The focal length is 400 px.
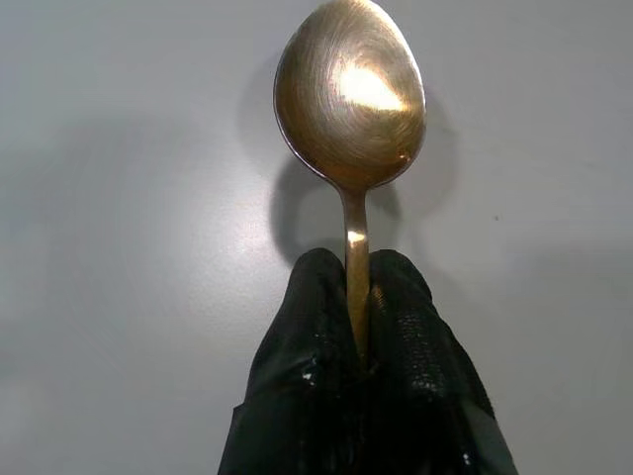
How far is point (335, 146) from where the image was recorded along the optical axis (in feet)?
0.365

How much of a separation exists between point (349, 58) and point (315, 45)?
0.010m

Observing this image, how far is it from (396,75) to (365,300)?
6.4 centimetres

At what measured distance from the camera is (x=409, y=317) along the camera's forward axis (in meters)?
0.070

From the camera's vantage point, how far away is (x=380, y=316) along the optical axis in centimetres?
7.4

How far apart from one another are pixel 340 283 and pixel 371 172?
39mm

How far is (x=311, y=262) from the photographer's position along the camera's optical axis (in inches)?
3.65

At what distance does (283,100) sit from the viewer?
110mm

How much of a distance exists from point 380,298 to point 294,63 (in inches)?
2.72

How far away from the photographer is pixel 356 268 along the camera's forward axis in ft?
0.304

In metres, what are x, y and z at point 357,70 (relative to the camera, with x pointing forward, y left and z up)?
(0.111, -0.011, 0.046)

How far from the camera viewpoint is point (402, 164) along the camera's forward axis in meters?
0.112

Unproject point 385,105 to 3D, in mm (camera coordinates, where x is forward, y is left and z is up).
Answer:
(112, -19, 36)

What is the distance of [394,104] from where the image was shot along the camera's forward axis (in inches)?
4.39

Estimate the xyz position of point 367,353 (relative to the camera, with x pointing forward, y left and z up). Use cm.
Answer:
(7.7, -0.9, -2.3)

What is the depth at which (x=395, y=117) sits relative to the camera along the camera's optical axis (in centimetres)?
11.1
